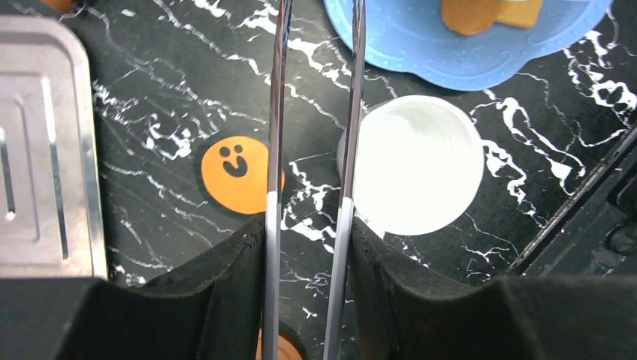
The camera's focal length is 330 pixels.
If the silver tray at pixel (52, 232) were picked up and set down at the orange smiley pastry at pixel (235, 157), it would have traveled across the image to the right.
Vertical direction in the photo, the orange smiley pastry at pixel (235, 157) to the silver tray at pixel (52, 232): down.
